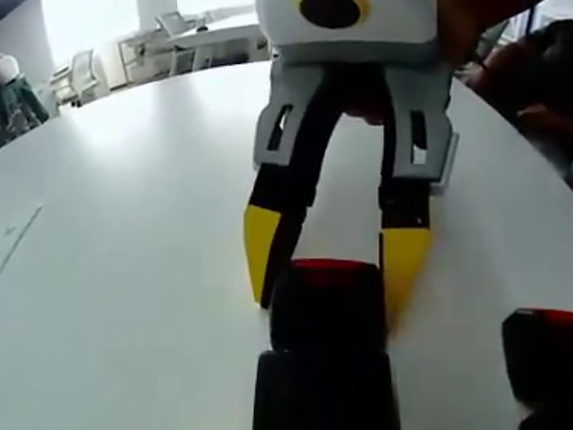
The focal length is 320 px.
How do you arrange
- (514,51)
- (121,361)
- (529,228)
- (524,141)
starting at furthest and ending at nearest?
(514,51)
(524,141)
(529,228)
(121,361)

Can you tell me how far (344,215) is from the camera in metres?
0.214

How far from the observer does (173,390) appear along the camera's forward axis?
0.428ft

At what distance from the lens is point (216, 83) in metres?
0.503

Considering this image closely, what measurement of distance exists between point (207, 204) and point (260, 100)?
221mm

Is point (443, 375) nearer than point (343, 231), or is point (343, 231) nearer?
point (443, 375)

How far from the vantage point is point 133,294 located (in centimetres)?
17.8

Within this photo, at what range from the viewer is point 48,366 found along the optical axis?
14.3 centimetres

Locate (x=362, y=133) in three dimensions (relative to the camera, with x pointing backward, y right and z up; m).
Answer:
(-0.307, 0.072, 0.082)

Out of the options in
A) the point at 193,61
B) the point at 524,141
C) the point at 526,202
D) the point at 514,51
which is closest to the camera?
the point at 526,202

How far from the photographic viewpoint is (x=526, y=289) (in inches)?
6.13

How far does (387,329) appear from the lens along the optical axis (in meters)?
0.145

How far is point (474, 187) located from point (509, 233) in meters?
0.055

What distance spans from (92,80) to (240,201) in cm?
396.4

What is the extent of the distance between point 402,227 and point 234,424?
0.113m

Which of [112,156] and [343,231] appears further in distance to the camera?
[112,156]

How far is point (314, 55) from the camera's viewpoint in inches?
5.87

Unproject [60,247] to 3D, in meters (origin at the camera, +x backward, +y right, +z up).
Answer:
(-0.225, -0.191, -0.014)

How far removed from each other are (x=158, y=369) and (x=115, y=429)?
3.9 centimetres

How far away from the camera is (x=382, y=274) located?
13.6cm

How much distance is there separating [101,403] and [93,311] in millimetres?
62

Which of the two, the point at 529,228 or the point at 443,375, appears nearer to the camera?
the point at 443,375

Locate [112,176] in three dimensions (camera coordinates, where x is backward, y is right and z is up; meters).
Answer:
(-0.298, -0.177, 0.048)
